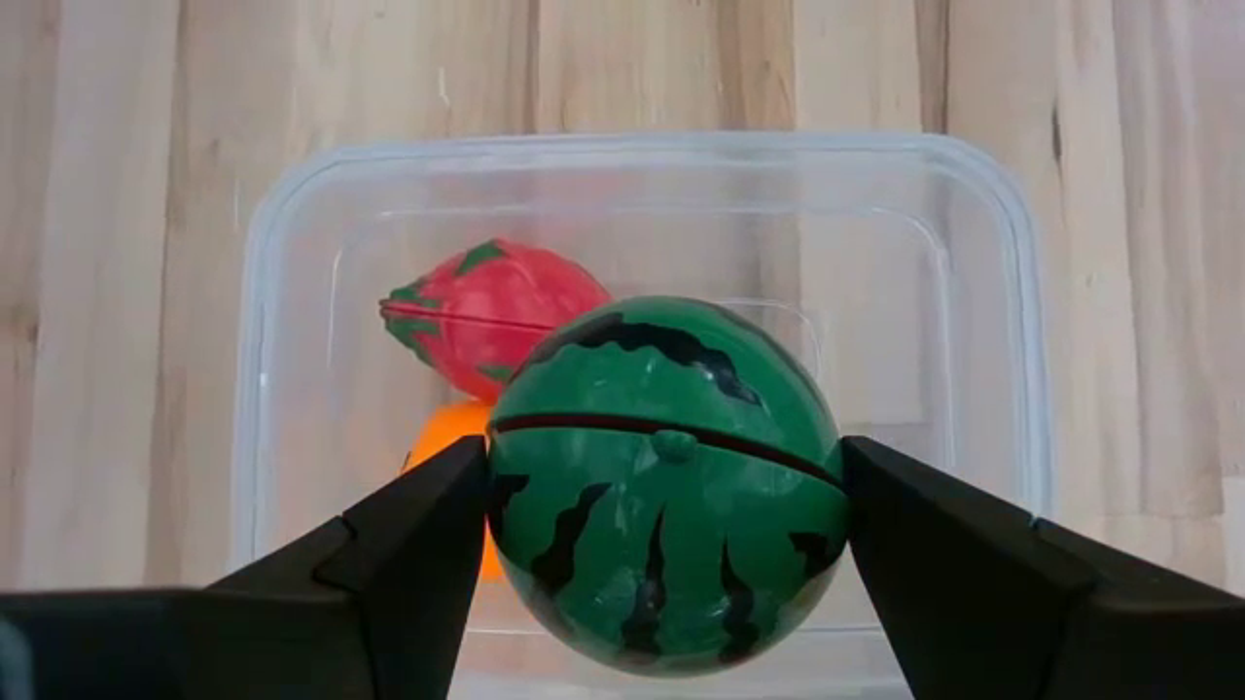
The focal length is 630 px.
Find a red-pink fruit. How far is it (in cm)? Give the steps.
Position in the image: (487, 310)
Edge pixels: (425, 361), (553, 251)
Span in the image = √((553 − 425)² + (361 − 251)²) = 169 px
True span ≈ 4.7 cm
Depth = focal length × true span / span in the image = 630 × 4.7 / 169 = 17.5 cm
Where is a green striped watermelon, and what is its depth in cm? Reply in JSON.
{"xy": [664, 483], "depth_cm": 8.2}
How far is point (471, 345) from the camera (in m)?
0.170
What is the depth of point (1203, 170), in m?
0.218
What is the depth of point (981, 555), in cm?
7.2
